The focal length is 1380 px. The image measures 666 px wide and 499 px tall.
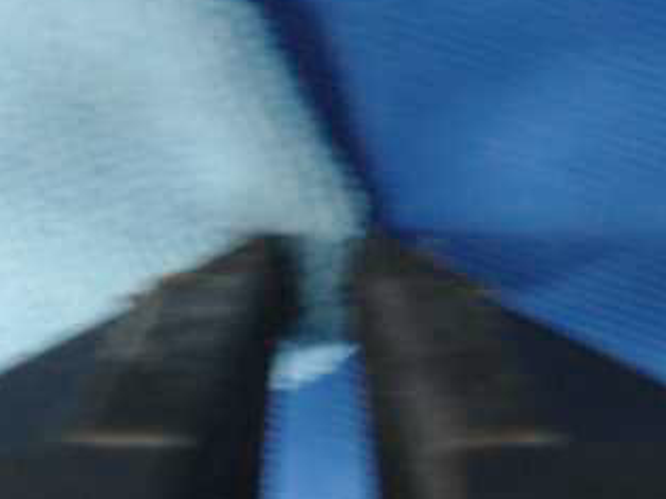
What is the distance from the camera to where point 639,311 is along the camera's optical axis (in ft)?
0.508

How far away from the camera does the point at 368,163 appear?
0.159 m

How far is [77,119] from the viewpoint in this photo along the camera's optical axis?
16.6 centimetres

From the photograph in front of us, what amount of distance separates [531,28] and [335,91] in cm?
2.3

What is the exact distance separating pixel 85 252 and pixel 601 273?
63 millimetres

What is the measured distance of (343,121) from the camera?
0.156m

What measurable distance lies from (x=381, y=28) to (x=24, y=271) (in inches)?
2.19

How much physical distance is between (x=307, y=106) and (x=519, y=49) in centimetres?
2.9

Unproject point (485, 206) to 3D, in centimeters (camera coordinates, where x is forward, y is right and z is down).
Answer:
(15.3, 1.7, -0.5)

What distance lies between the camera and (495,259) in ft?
0.506

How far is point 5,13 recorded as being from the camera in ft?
0.535

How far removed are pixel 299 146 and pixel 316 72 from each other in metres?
0.014

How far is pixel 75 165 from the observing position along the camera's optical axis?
0.167 m

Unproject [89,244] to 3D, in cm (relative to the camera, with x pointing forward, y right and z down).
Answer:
(16.9, -3.0, -0.1)

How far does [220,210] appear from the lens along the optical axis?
0.168 m

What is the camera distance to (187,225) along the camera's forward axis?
16.9 cm

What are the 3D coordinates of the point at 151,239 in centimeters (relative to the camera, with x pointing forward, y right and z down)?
(16.9, -2.2, -0.1)

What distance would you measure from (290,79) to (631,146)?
42 mm
